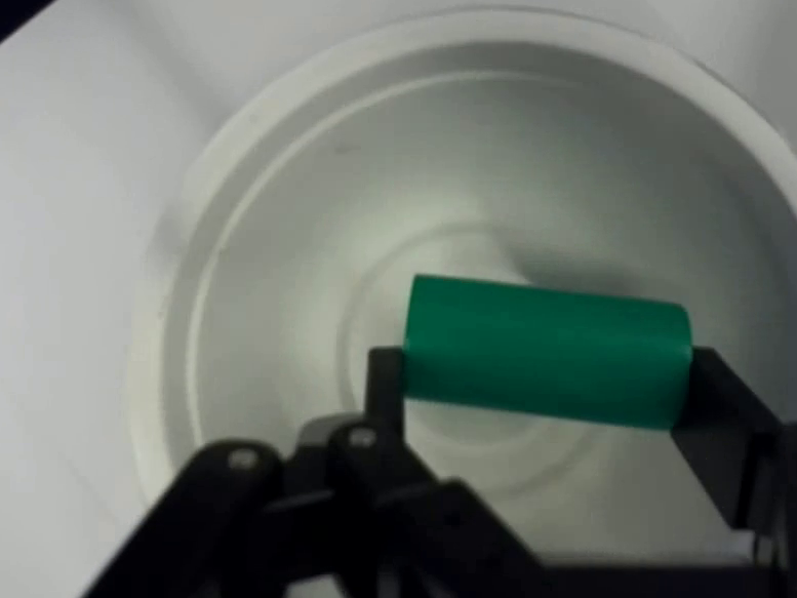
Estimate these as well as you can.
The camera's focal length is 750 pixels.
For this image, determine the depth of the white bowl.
Maybe 187mm.
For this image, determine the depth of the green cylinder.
Maybe 162mm.
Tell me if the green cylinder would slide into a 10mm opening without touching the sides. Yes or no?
no
